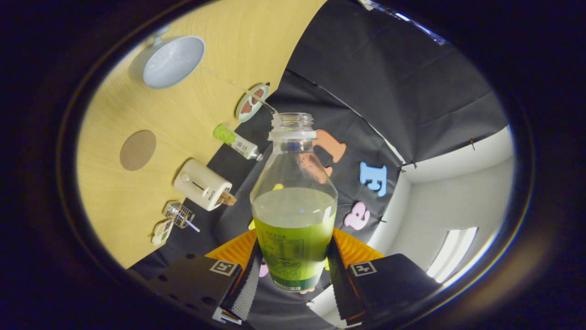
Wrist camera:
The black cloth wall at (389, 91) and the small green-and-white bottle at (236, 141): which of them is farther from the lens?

the black cloth wall

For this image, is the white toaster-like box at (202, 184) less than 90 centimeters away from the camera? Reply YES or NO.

YES

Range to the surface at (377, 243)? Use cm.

around 121.2 centimeters

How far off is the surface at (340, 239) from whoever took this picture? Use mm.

around 108 millimeters

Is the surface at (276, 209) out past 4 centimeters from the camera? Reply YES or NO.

YES

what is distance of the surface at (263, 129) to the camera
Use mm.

around 740 millimeters

